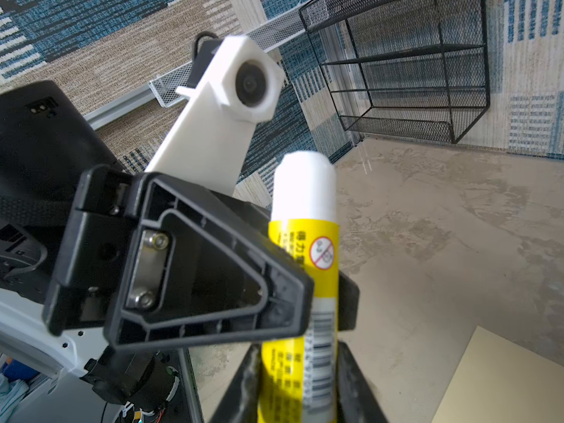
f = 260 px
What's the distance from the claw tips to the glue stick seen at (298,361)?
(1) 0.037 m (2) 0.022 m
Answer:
2
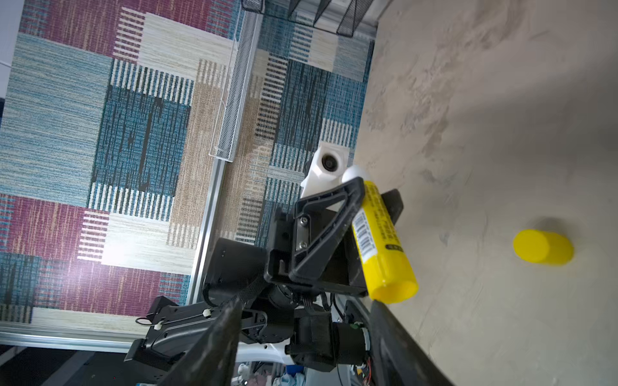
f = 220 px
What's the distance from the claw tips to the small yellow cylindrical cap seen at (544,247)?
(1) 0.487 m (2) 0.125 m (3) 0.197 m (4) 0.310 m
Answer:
3
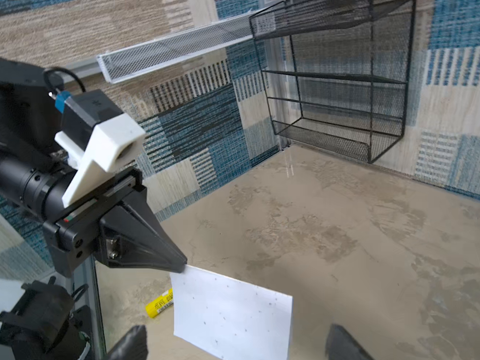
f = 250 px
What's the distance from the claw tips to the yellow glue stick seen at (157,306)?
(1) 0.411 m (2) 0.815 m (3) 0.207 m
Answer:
1
